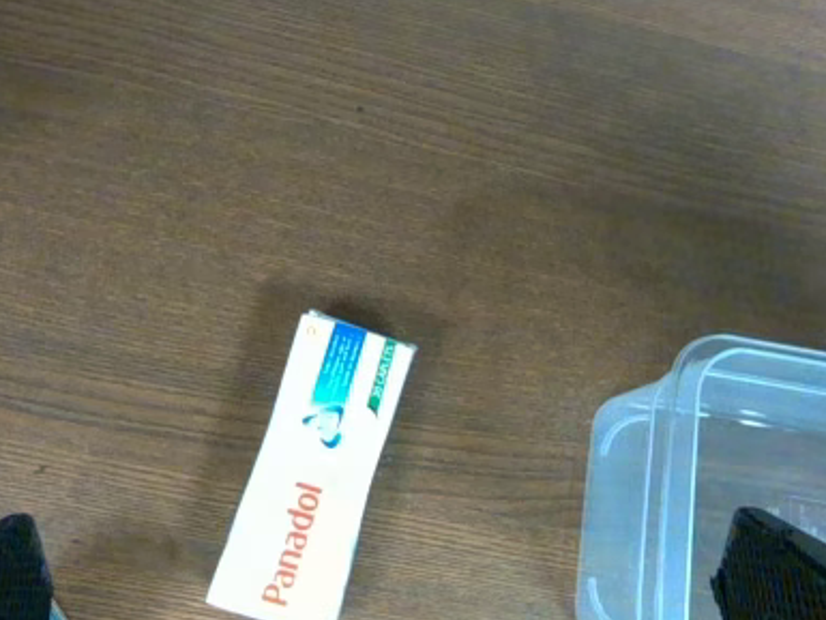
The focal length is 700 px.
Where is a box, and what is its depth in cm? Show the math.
Position in the image: (282, 578)
Endpoints: (258, 456), (368, 493)
Size in pixels = √((368 − 258)² + (493 − 456)²) = 116 px
True size ≈ 4.7 cm
Distance from the camera = focal length × true size / size in pixels = 700 × 4.7 / 116 = 28.4 cm
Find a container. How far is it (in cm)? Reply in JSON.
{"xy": [824, 438], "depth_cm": 34.6}
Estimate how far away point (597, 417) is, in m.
0.332
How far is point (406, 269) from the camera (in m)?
0.339
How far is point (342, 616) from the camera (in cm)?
29.6
